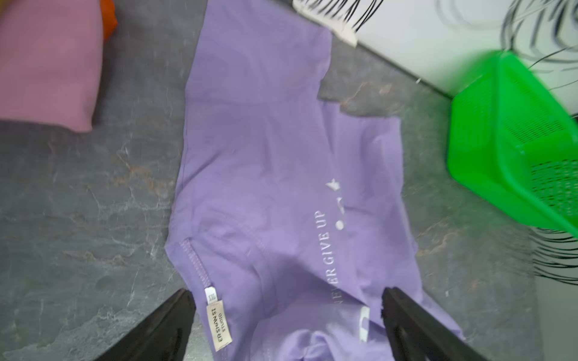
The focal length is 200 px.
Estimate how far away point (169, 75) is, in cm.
23.6
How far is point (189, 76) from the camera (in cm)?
24.4
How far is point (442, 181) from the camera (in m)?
0.404
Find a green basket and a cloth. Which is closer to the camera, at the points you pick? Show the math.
Green basket: pixel (512, 147), depth ≈ 52.8 cm
Cloth: pixel (290, 228), depth ≈ 26.6 cm
Depths: 26.6 < 52.8
Closer to the camera: cloth
